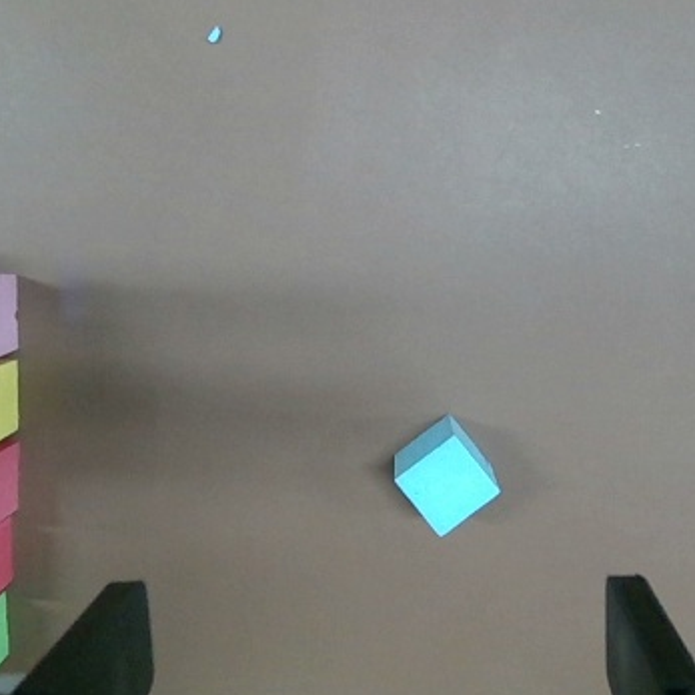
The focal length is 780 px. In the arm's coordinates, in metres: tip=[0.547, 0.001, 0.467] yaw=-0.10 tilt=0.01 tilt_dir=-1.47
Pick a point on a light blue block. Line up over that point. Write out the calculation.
Light blue block: at (447, 477)
Going straight down, the gripper lands at: (411, 307)
Offset right in the image: about 0.026 m
Offset up in the image: about -0.123 m
Image right, in the arm's axes = (cos(yaw), sin(yaw)) = (cos(-0.10), sin(-0.10)) = (0.995, -0.100)
Image up, in the arm's axes = (-sin(yaw), cos(yaw)) = (0.100, 0.995)
Move = offset right * image right + offset up * image up = 0.026 * (0.995, -0.100) + (-0.123) * (0.100, 0.995) = (0.014, -0.125) m
Target = tip + move = (0.547, 0.001) + (0.014, -0.125) = (0.561, -0.124) m
Length of the move = sqrt(0.014^2 + (-0.125)^2) = 0.126 m
Already lined up (within 0.02 m)? 0.126 >= 0.02, so no
